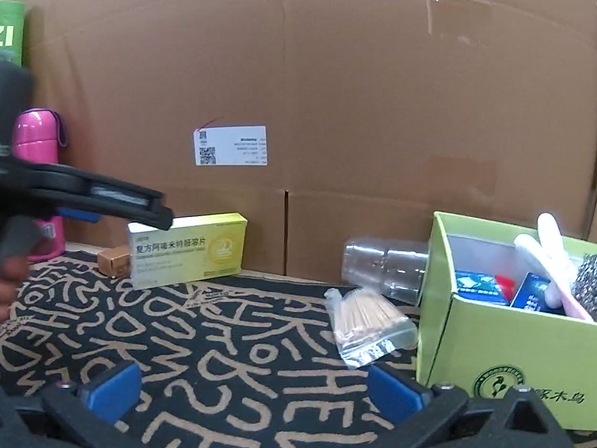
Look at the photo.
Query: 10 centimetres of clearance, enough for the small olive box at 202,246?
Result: yes
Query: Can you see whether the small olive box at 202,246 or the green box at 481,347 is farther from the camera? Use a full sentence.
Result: Given the small olive box at 202,246 and the green box at 481,347, the farther one from the lens is the small olive box.
